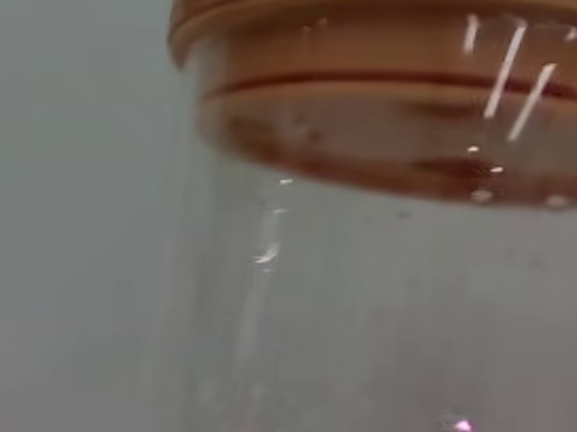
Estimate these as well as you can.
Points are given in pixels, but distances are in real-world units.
The straight-line distance between the spot at (363,11) and the spot at (408,22) is 0.010 m.
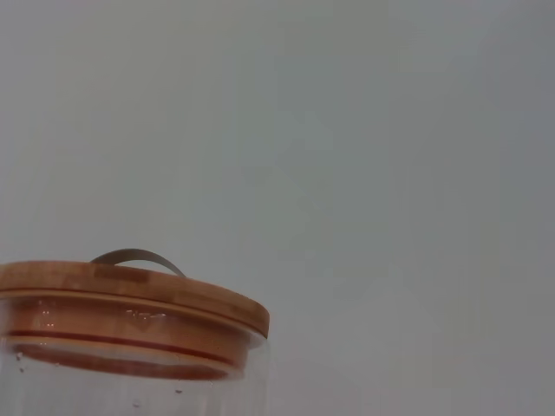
The straight-line distance between the spot at (252,306) and the spot at (375,370) is 0.172 m.
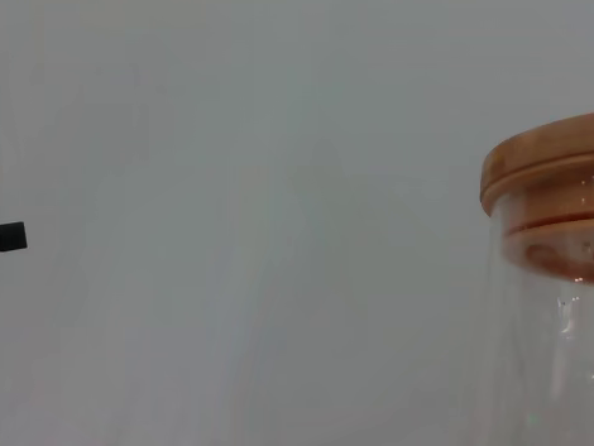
The straight-line distance between the spot at (531,100) and the spot at (180,441) is 0.282 m.
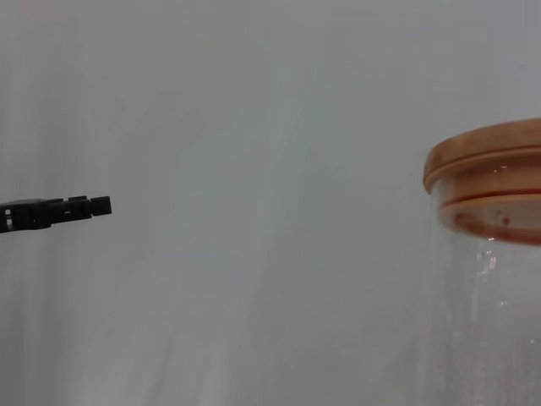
The straight-line distance between the spot at (272,238) and the spot at (292,199) is 0.038 m.
